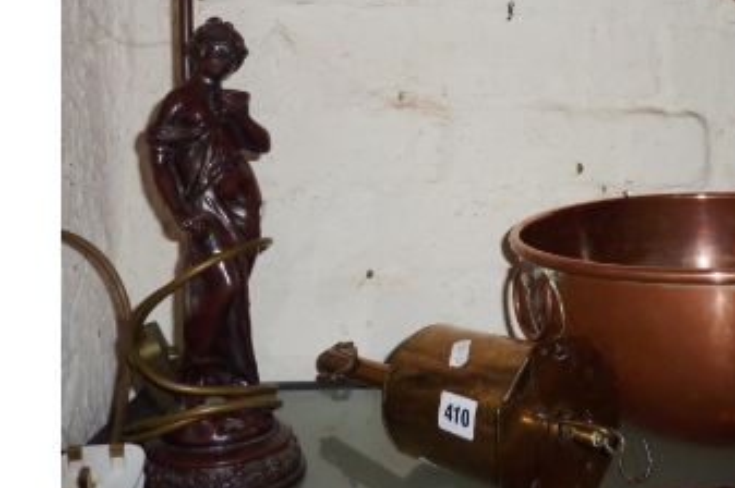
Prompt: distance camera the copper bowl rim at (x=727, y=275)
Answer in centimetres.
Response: Along the camera's viewing axis, the copper bowl rim at (x=727, y=275) is 91.9 cm out.

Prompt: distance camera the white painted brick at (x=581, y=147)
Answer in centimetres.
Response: Along the camera's viewing axis, the white painted brick at (x=581, y=147) is 131.2 cm out.

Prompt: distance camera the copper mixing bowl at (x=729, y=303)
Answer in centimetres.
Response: Along the camera's viewing axis, the copper mixing bowl at (x=729, y=303) is 92.1 cm out.

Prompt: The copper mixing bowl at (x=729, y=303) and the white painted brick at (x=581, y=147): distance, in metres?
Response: The segment joining the copper mixing bowl at (x=729, y=303) and the white painted brick at (x=581, y=147) has a length of 0.409 m.

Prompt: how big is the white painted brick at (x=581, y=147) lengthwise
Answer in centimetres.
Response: At full length, the white painted brick at (x=581, y=147) measures close to 23.3 cm.

